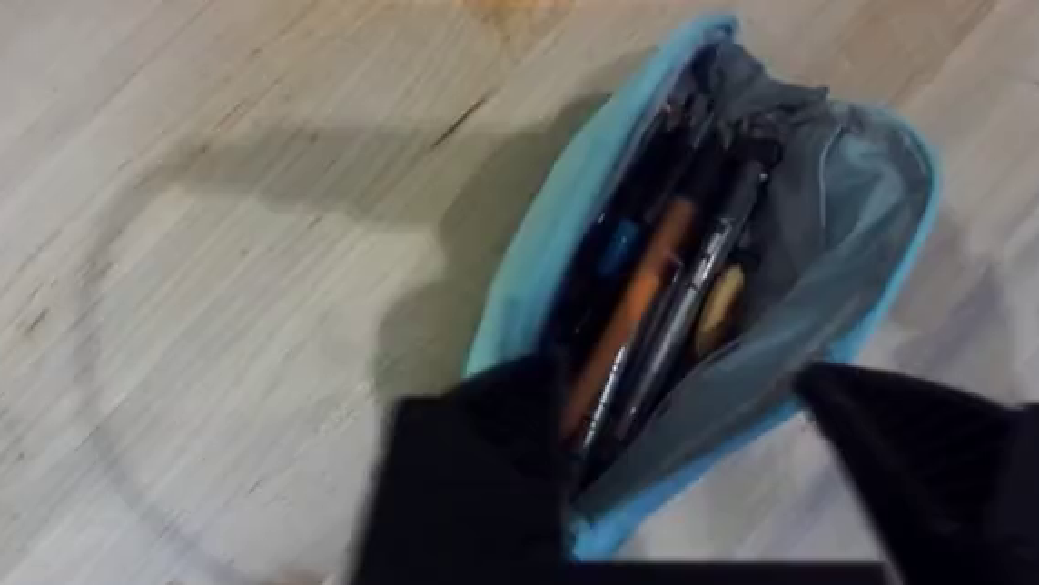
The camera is 272 millimetres above the table.
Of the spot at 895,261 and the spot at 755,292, the spot at 895,261 is higher.
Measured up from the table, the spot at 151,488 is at 0 millimetres.
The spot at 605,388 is 38 millimetres above the table.
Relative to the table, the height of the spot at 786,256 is 40 millimetres.
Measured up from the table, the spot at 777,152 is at 34 millimetres.
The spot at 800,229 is 45 millimetres above the table.
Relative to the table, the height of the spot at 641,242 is 35 millimetres.
